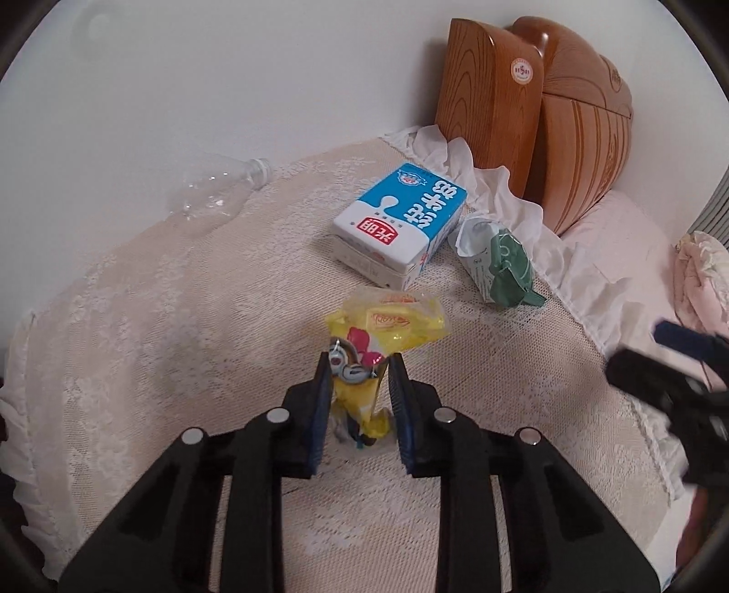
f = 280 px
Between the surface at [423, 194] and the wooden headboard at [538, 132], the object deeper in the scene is the wooden headboard at [538, 132].
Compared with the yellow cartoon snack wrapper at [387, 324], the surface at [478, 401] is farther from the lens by 5.4 centimeters.
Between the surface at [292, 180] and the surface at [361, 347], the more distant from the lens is the surface at [292, 180].
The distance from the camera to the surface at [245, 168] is 25.9 centimeters.
